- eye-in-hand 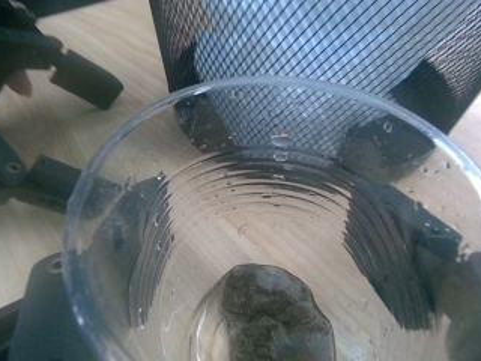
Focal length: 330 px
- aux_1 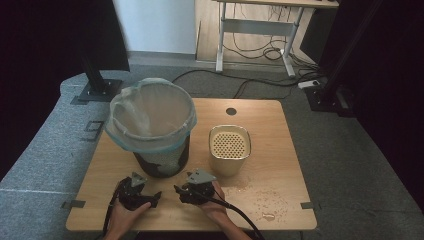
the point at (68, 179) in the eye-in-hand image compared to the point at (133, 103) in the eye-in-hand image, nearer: the point at (68, 179) in the eye-in-hand image
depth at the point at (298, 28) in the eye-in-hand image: 0.13 metres
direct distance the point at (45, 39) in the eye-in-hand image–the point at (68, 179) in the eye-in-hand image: 0.10 metres
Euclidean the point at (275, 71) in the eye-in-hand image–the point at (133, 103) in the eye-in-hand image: 0.13 metres
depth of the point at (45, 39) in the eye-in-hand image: 0.19 metres
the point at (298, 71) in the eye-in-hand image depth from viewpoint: 0.14 metres
